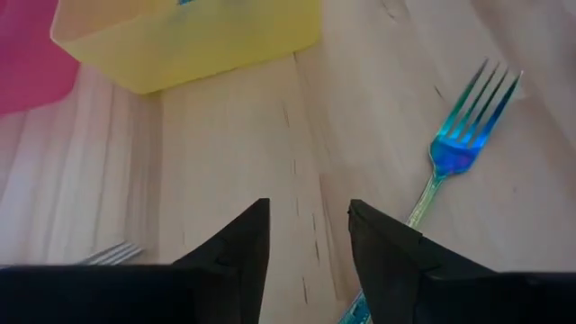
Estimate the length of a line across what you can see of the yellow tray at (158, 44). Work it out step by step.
Real span: about 16.8 cm
Edges: (61, 46), (304, 46)
Apparent span = 304 - 61 = 243 px
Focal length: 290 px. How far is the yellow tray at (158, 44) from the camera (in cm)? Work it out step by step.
Depth = focal length * real span / apparent span = 290 * 16.8 / 243 = 20.0 cm
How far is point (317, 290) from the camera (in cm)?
15.9
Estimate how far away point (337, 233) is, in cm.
16.9
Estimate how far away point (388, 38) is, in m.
0.22
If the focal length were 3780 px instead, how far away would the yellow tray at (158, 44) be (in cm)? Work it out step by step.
Depth = focal length * real span / apparent span = 3780 * 16.8 / 243 = 261.3 cm
